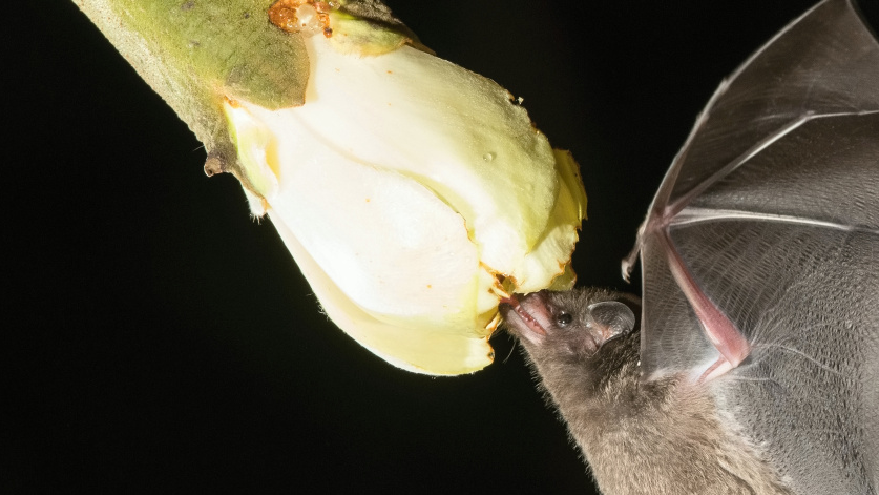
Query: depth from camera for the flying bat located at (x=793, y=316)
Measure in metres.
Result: 0.238 metres
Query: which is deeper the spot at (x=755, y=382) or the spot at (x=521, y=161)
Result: The spot at (x=755, y=382)
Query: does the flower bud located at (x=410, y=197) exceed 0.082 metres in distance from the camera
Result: Yes
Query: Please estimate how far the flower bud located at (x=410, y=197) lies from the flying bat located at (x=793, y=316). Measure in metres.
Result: 0.080 metres
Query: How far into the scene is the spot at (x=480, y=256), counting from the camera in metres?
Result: 0.193 metres
